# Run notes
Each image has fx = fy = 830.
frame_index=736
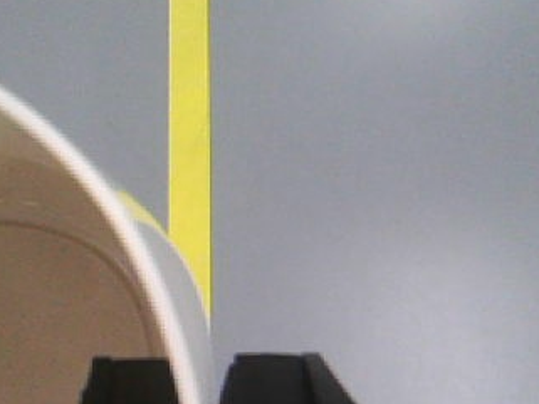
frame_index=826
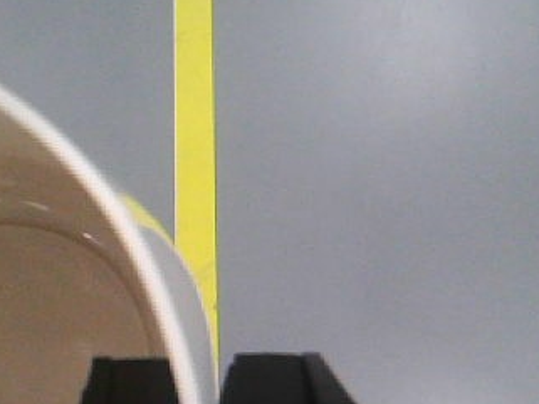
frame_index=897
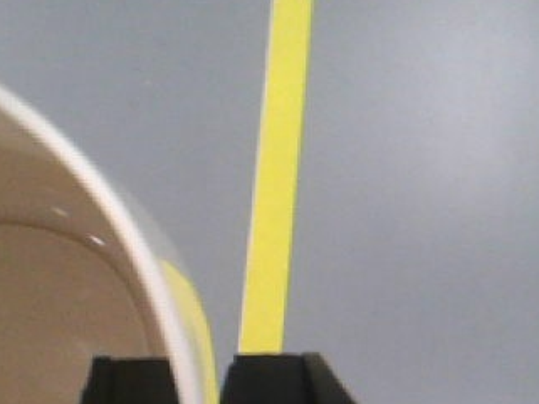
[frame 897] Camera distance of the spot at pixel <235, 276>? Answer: 1093 mm
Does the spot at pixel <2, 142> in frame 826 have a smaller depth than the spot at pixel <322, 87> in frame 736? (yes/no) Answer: Yes
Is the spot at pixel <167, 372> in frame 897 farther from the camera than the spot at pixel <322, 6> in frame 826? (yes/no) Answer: No
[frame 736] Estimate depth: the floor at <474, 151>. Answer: 1158 mm
